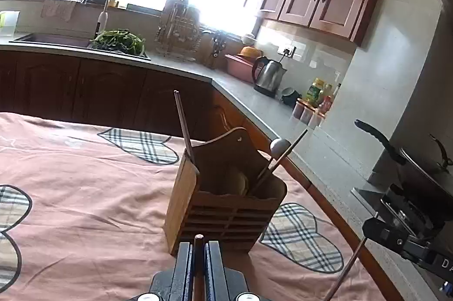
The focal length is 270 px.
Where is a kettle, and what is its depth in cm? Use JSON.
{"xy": [272, 71], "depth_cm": 149.6}
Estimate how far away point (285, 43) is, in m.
1.67
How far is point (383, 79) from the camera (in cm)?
77.9
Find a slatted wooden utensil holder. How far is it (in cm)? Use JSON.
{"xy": [204, 204], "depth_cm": 34.3}
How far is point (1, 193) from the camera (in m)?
0.34
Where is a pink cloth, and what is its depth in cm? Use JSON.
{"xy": [91, 241], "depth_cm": 34.7}
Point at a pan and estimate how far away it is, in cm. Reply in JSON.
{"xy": [417, 175], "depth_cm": 57.1}
